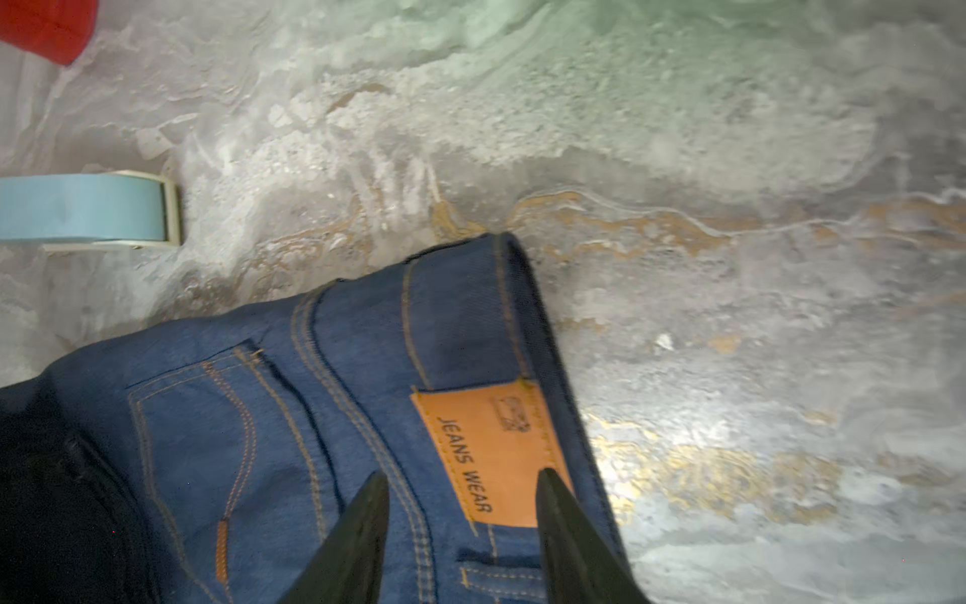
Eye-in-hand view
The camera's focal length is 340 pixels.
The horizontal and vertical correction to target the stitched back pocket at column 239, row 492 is 13.4 cm left and 9.6 cm down.
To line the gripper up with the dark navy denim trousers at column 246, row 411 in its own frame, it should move 12.1 cm left and 4.6 cm down.
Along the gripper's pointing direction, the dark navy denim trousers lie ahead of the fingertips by 7.6 cm.
